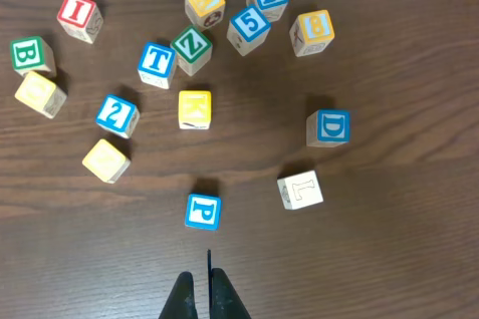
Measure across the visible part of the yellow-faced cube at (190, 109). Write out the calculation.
True size: about 3.0 cm
Opposite edges: (179, 109), (211, 109)
Apparent size = 211 - 179 = 32 px
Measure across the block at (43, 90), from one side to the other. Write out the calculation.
True size: about 3.1 cm
Opposite edges: (33, 109), (50, 80)
Apparent size = sqrt((50 - 33)^2 + (109 - 80)^2) = 34 px
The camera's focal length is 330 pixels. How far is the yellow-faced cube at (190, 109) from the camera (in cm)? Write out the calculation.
Depth = focal length * true size / apparent size = 330 * 3.0 / 32 = 30.9 cm
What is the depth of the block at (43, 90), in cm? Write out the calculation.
Depth = focal length * true size / apparent size = 330 * 3.1 / 34 = 30.1 cm
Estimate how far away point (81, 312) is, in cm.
32.1
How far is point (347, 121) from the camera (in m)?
0.309
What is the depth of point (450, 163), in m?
0.340
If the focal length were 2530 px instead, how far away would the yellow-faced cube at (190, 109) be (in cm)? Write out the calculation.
Depth = focal length * true size / apparent size = 2530 * 3.0 / 32 = 237.2 cm
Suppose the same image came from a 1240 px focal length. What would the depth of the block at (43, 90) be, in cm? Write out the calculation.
Depth = focal length * true size / apparent size = 1240 * 3.1 / 34 = 113.1 cm
